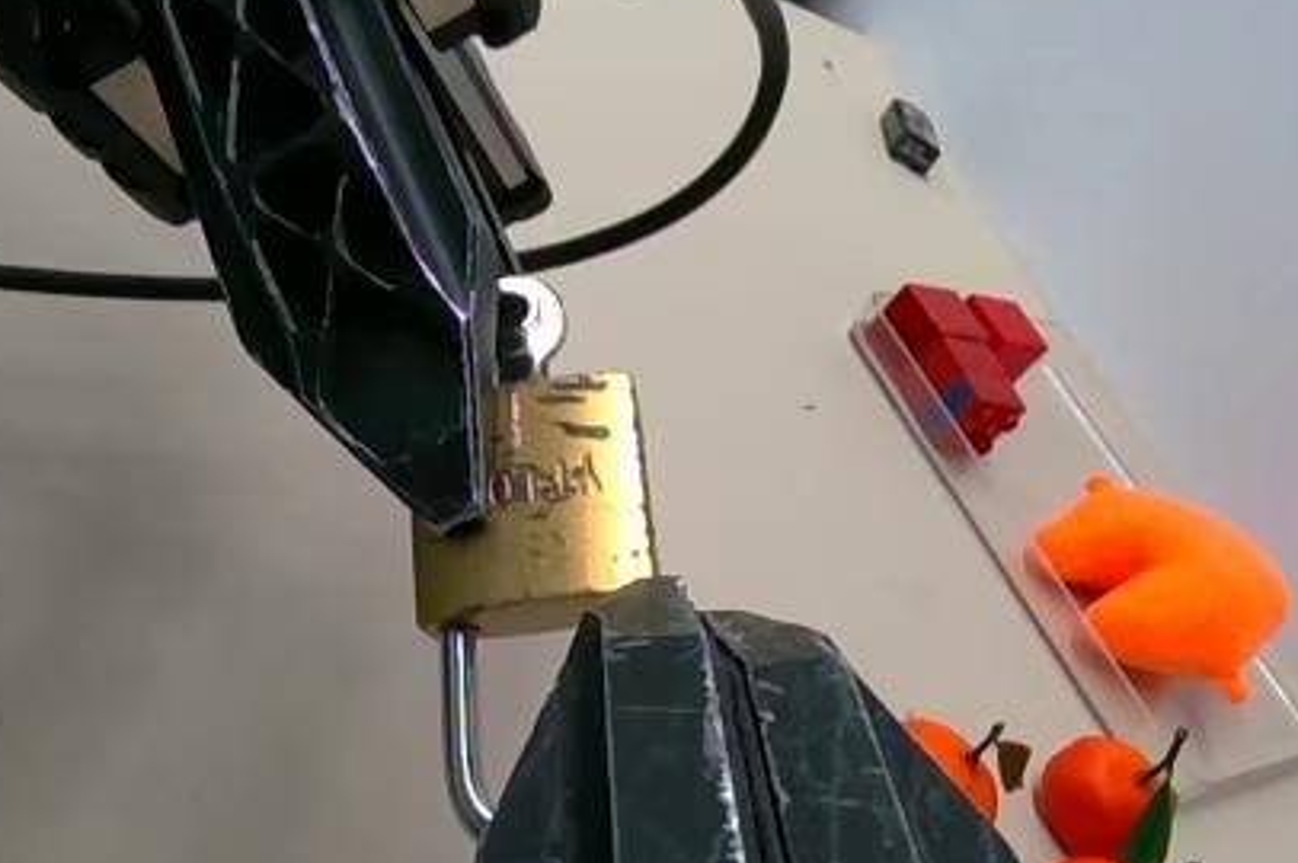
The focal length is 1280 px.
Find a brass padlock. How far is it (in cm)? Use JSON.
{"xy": [564, 538], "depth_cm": 13.4}
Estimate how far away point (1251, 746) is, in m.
0.53
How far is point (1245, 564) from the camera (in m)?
0.52
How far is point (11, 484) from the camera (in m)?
0.28
